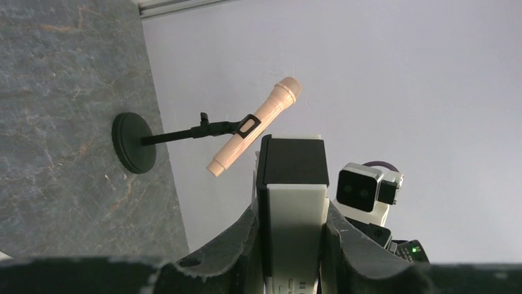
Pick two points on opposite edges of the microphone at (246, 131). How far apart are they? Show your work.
Actual size ≈ 23.0 cm
Opposite edges: (208, 170), (297, 81)
Size in the image = √((297 - 208)² + (170 - 81)²) = 126 px
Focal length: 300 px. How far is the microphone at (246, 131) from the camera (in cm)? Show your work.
Distance = focal length · actual size / size in the image = 300 · 23.0 / 126 = 54.8 cm
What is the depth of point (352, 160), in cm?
75.8
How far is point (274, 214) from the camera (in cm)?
9.8
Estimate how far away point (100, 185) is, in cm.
45.0
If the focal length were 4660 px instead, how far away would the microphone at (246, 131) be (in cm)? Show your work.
Distance = focal length · actual size / size in the image = 4660 · 23.0 / 126 = 850.6 cm
